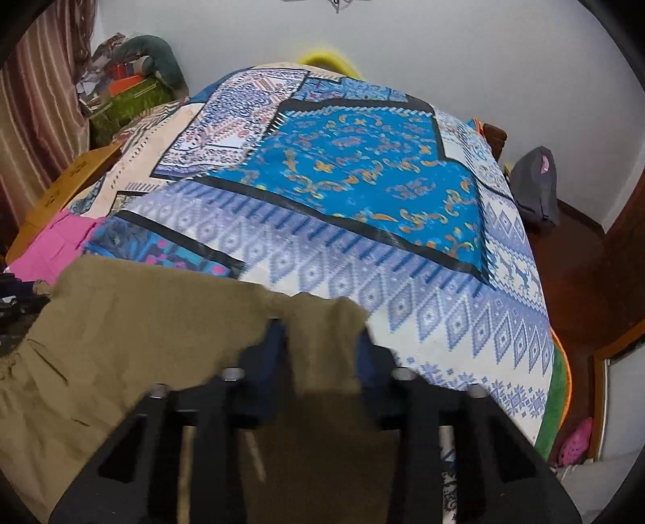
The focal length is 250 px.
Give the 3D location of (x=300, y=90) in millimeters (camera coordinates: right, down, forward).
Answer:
(-28, -365, 417)

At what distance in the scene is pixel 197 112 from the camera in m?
0.431

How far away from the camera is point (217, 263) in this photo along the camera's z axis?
17.5 centimetres

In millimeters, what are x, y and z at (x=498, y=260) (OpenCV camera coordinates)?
(161, -6, 175)

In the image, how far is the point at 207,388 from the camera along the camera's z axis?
0.217 feet

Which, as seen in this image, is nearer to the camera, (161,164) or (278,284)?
(278,284)

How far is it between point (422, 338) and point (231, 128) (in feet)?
1.443

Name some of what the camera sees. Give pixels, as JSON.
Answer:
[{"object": "cardboard box", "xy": [65, 190]}, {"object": "grey bag", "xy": [536, 186]}]

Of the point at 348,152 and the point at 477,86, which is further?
the point at 477,86

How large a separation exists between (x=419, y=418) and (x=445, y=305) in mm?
129

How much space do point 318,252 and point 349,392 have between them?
10.5cm

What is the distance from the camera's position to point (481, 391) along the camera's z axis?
60mm

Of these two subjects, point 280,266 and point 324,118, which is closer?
point 280,266

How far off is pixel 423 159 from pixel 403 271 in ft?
0.479

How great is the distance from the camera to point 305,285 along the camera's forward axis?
174 mm

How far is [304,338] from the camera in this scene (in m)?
0.120

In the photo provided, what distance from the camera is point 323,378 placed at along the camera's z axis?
0.358 ft

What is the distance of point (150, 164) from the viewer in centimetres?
38.2
